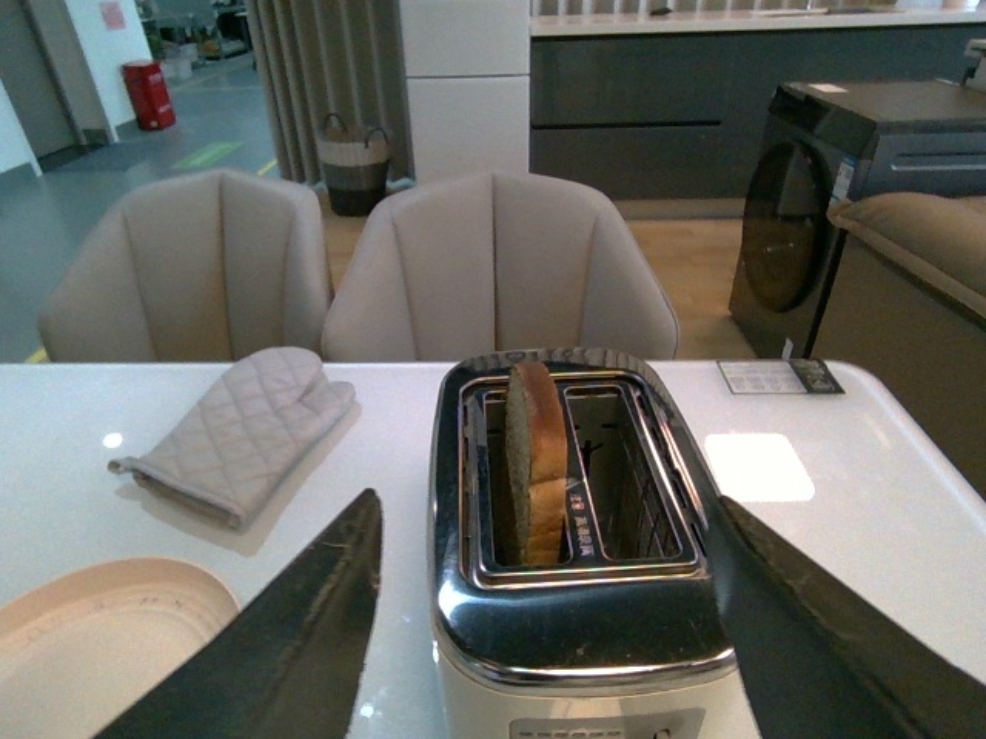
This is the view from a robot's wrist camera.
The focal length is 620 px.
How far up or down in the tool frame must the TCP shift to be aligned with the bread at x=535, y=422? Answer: 10.5 cm down
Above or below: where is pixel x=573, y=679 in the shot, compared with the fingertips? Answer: below
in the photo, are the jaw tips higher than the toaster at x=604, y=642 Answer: yes
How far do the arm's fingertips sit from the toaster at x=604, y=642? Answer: approx. 17.7 cm
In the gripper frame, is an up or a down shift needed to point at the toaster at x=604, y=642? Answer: down
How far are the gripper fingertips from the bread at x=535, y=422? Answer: approx. 20.9 cm
